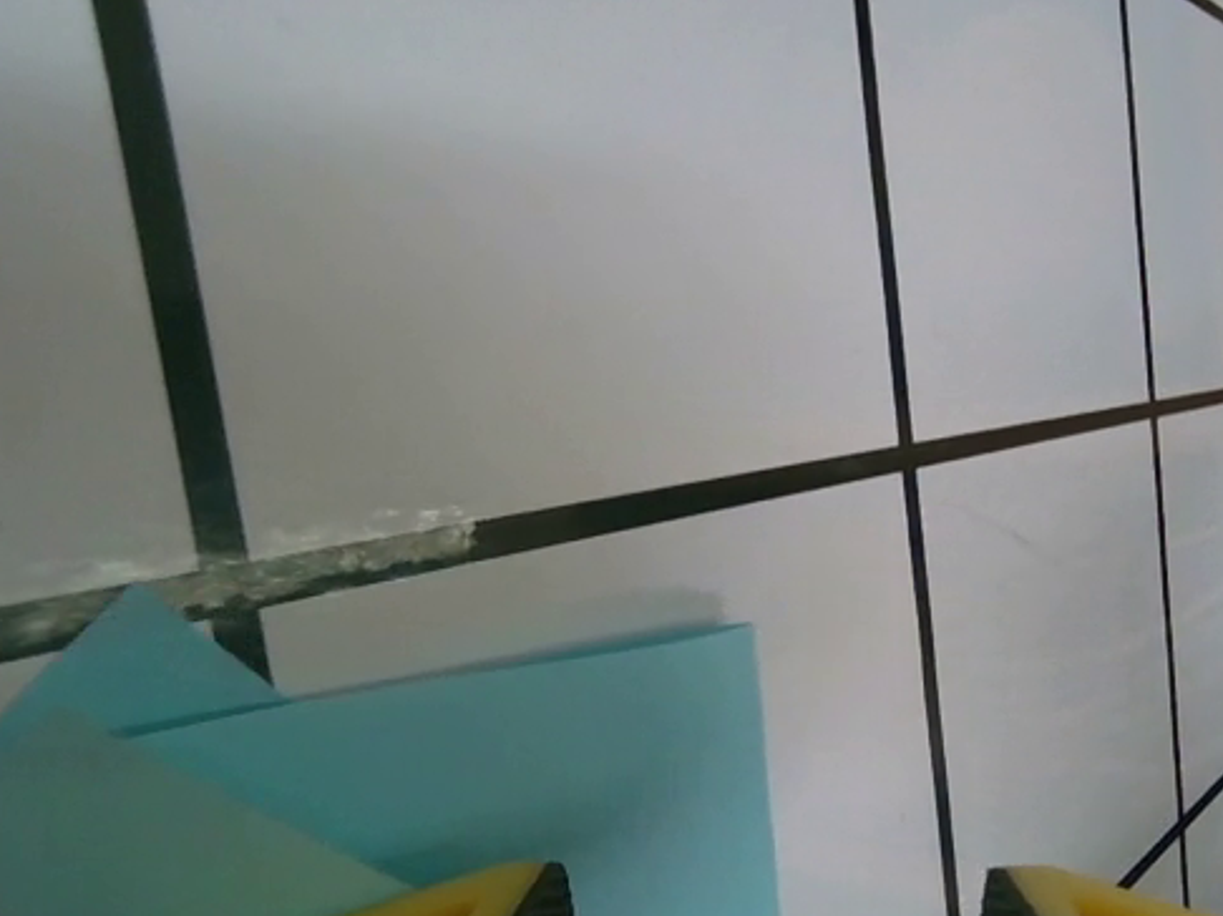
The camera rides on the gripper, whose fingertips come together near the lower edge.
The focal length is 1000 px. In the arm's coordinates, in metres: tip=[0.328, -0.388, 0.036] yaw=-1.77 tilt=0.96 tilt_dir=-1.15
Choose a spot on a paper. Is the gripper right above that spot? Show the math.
Paper: at (122, 869)
Going straight down, the gripper lands at: (601, 860)
Gap right in the image ~ -0.047 m
Gap up in the image ~ 0.009 m
Image right, in the arm's axes = (cos(yaw), sin(yaw)) = (cos(-1.77), sin(-1.77)) = (-0.198, -0.980)
Image up, in the arm's axes = (-sin(yaw), cos(yaw)) = (0.980, -0.198)
Move = gap right * image right + gap up * image up = -0.047 * (-0.198, -0.980) + 0.009 * (0.980, -0.198) = (0.018, 0.044) m
Goal = tip + move = (0.328, -0.388) + (0.018, 0.044) = (0.346, -0.344) m
Distance to move = sqrt(0.018**2 + 0.044**2) = 0.048 m
Lined up (within 0.02 m)? 0.048 >= 0.02, so no
